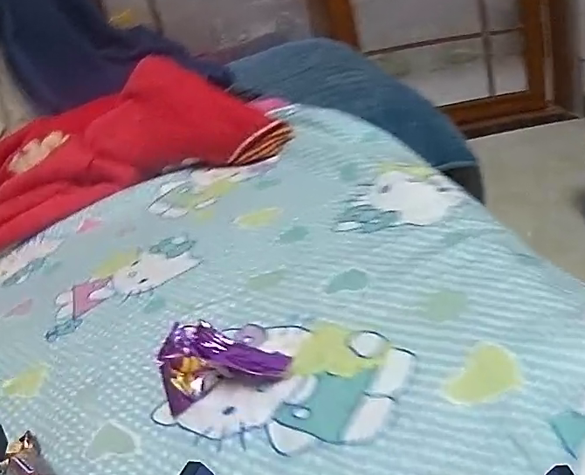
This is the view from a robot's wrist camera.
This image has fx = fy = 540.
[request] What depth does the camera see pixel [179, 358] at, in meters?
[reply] 0.271
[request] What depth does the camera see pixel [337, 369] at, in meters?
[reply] 0.256
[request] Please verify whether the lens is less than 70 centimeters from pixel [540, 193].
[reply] No.
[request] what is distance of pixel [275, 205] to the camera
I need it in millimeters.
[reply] 429
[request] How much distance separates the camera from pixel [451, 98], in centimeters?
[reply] 198.2
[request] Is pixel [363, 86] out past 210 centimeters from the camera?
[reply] No.
